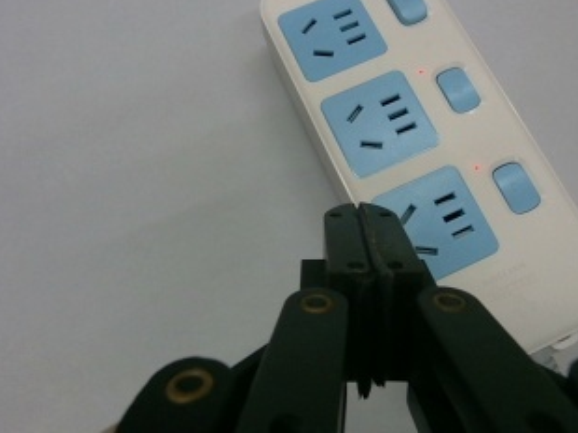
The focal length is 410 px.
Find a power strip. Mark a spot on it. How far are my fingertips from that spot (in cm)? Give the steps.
Where the fingertips would meet: at (359, 236), depth ~ 11.4 cm
Power strip: at (424, 142), depth ~ 14.6 cm
Forward = object depth - fingertip depth = 14.6 - 11.4 = 3.2 cm
Right of the fingertips ~ 2.6 cm
Down from the fingertips ~ -3.1 cm
Straight-line distance = sqrt(forward**2 + right**2 + down**2) = sqrt(3.2**2 + 2.6**2 + (-3.1)**2) = 5.2 cm
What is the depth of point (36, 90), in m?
0.189
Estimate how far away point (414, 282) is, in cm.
8.0
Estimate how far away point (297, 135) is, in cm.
18.0
